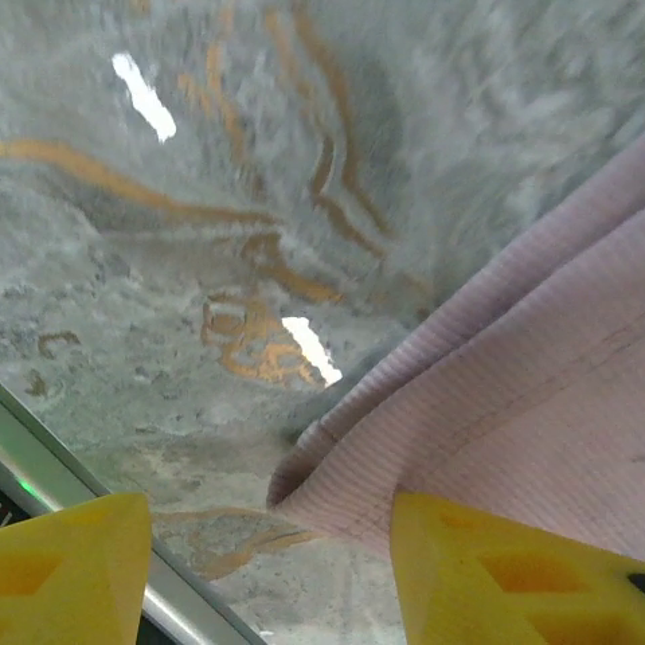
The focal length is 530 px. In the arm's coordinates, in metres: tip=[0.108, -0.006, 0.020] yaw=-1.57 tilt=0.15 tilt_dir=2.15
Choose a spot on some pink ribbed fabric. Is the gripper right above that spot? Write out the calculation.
Pink ribbed fabric: pixel (528, 406)
Where the gripper would land: (277, 472)
Gap right in the image: about 0.041 m
Gap up in the image: about 0.022 m
Image right, in the arm's axes = (cos(yaw), sin(yaw)) = (cos(-1.57), sin(-1.57)) = (0.001, -1.000)
Image up, in the arm's axes = (-sin(yaw), cos(yaw)) = (1.000, 0.001)
Move = gap right * image right + gap up * image up = 0.041 * (0.001, -1.000) + 0.022 * (1.000, 0.001) = (0.022, -0.041) m
New position = tip + move = (0.108, -0.006) + (0.022, -0.041) = (0.130, -0.047) m
Distance to move = sqrt(0.022^2 + (-0.041)^2) = 0.047 m
Lined up (within 0.02 m)? 0.047 >= 0.02, so no
